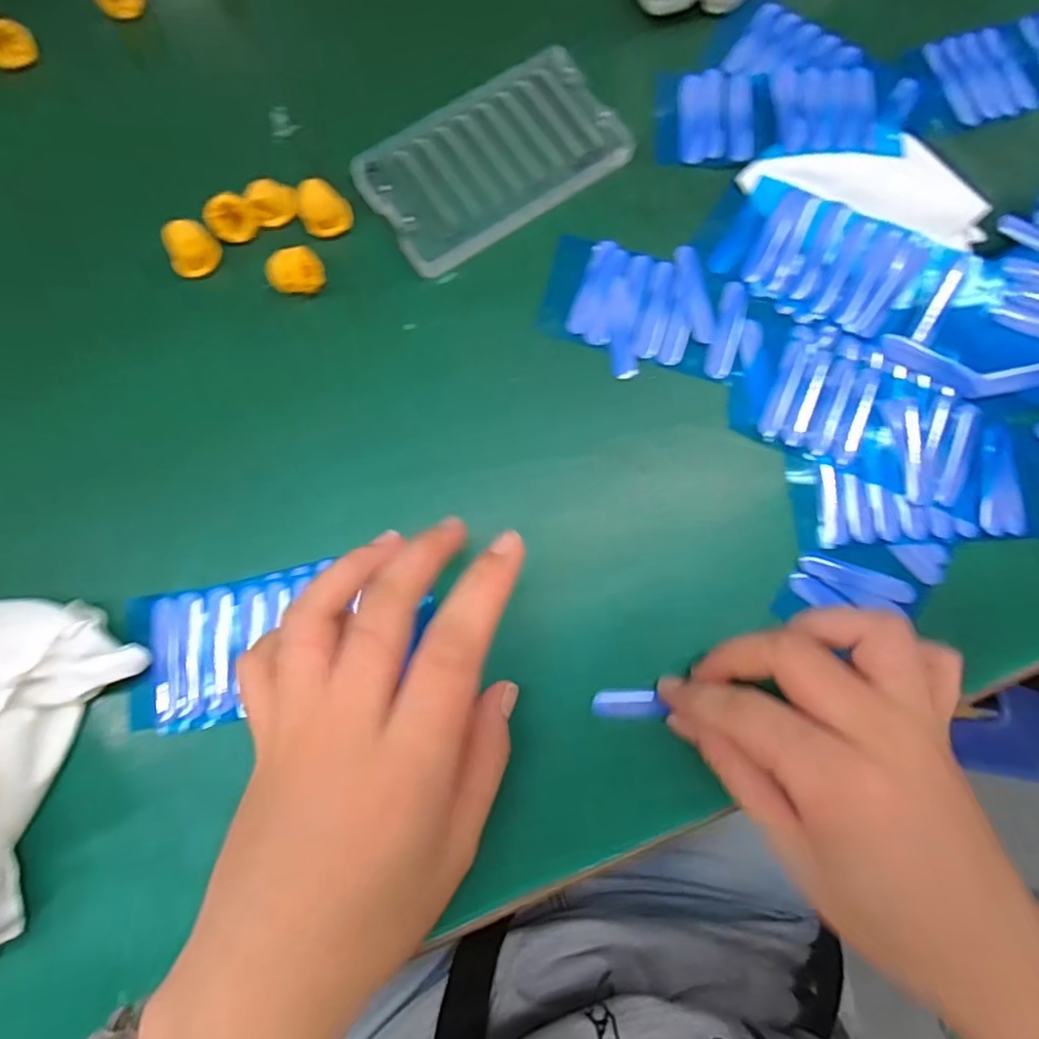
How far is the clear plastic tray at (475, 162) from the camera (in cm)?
28.5
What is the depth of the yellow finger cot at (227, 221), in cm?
27.5
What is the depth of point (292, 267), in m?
0.264
